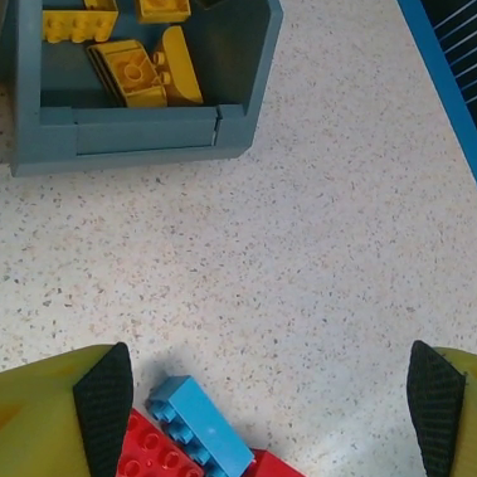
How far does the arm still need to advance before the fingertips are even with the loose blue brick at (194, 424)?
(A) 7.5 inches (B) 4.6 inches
(B) 4.6 inches
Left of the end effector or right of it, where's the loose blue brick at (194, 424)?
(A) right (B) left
(B) left
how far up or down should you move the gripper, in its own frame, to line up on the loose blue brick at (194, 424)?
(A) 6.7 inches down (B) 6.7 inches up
(A) 6.7 inches down
